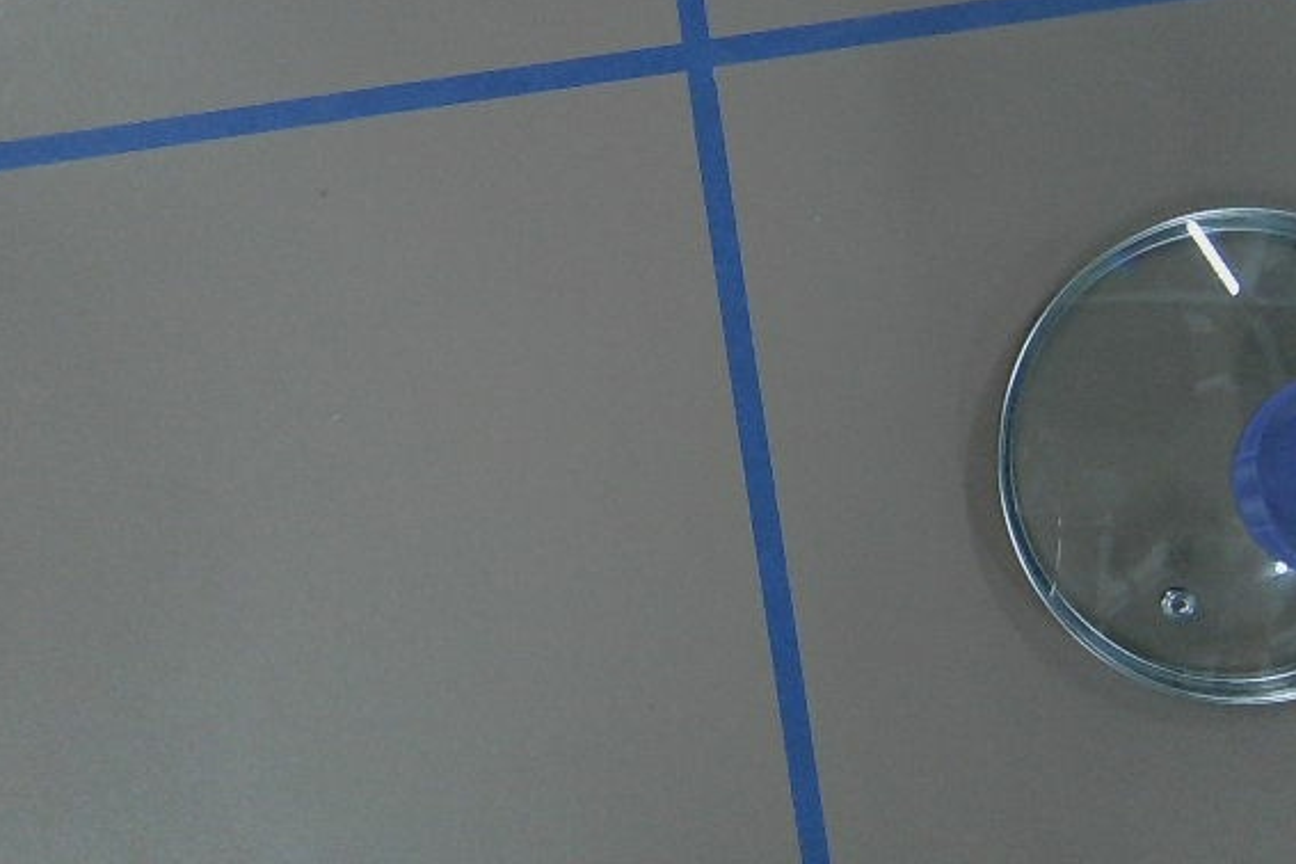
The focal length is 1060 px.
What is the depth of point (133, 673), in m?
0.381
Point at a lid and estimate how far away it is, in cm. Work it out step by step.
Location: (1169, 401)
Edge pixels: (1166, 222), (1166, 686)
Apparent span = 686 − 222 = 464 px
Actual span ≈ 16.5 cm
Distance from the camera = focal length × actual span / apparent span = 1060 × 16.5 / 464 = 37.7 cm
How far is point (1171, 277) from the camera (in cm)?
38.0
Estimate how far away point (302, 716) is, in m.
0.381
